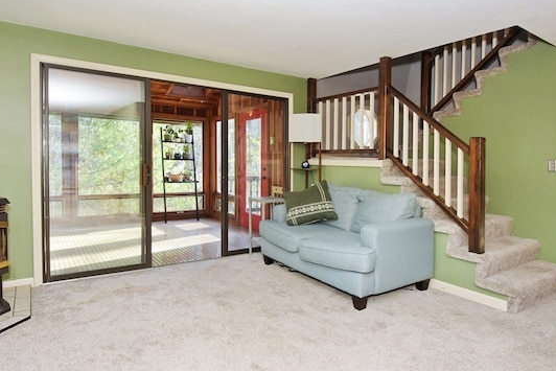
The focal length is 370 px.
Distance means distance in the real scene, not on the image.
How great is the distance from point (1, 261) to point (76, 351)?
3.59 ft

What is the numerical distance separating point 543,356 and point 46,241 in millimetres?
4018

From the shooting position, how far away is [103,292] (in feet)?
10.9

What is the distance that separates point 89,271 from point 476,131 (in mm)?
4434

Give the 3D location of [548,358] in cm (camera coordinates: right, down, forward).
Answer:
(162, 104, 230)

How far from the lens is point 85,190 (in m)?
3.69

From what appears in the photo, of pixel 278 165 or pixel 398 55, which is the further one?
pixel 278 165

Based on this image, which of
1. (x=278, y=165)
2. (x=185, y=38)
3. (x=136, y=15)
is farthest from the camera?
(x=278, y=165)

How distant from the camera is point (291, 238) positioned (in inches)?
148

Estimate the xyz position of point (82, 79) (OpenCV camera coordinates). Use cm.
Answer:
(-194, -105, 366)

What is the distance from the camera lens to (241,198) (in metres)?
5.48

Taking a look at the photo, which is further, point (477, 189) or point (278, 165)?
point (278, 165)

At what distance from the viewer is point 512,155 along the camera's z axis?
3981mm

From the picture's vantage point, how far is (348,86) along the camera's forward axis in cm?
641

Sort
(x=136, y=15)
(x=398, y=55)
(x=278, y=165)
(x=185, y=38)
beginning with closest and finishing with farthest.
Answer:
(x=136, y=15) < (x=185, y=38) < (x=398, y=55) < (x=278, y=165)

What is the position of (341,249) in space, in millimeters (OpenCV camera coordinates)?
(529, 536, 3170)

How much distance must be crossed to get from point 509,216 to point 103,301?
13.4ft

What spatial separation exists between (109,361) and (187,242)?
3244 millimetres

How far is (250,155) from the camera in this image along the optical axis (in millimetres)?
5240

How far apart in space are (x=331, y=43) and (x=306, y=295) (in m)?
2.47

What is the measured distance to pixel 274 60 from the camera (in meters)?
4.39

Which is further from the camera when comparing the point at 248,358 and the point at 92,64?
the point at 92,64

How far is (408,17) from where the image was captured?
3108mm
